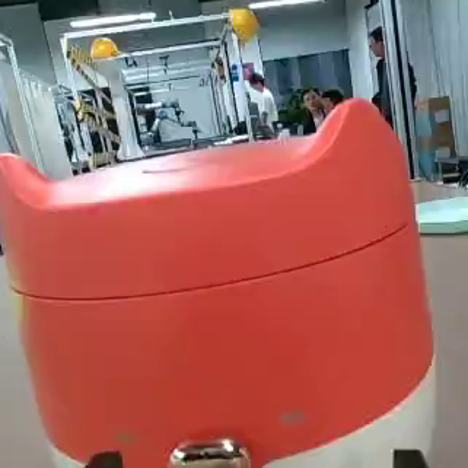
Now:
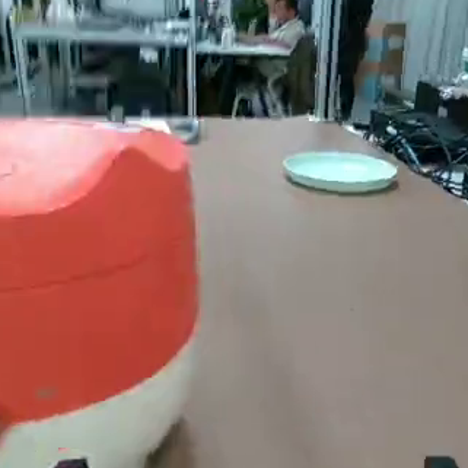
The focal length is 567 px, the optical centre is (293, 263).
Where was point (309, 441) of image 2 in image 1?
out of view
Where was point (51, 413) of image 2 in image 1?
[307, 444]
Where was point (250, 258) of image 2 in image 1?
hidden
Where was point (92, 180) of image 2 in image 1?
[326, 138]
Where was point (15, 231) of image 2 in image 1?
[257, 201]
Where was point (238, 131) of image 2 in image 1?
hidden
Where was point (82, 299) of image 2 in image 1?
[332, 286]
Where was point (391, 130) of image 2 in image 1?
out of view
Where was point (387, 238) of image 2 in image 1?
out of view
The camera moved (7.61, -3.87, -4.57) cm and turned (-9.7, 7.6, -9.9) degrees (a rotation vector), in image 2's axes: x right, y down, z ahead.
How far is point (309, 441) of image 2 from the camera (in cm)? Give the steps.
Same point in image 1: out of view, so can't triangulate
Depth by eye ~ 35.9 cm
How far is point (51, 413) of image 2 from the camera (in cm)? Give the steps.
Same point in image 1: (307, 444)
Lens distortion: small
Corrected for the turn = (307, 444) rotated by (9.7, -7.6, 9.9) degrees = (210, 337)
Disparity in x = 210 - 51 = 159 px
Pixels from centre = 210 - 293 = -83 px
Depth = (focal length * move right - pixels from centre * move ahead) / disparity = (567 * 7.61 - (-83) * (-4.57)) / 159 = (4314.87 - 379.31) / 159 = 3935.56 / 159 = 24.8 cm
